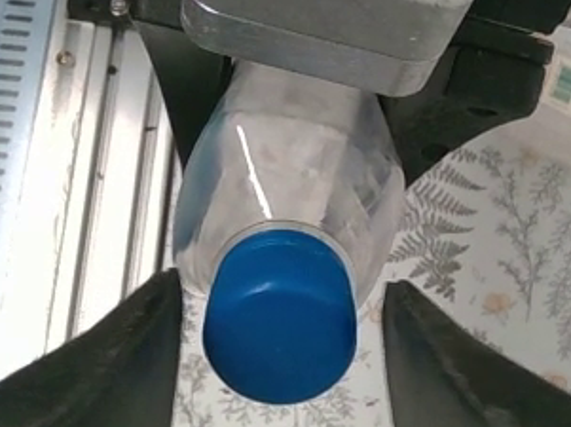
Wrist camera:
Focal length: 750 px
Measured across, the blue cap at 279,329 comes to 2.9 centimetres.
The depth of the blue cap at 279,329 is 14.1 centimetres.
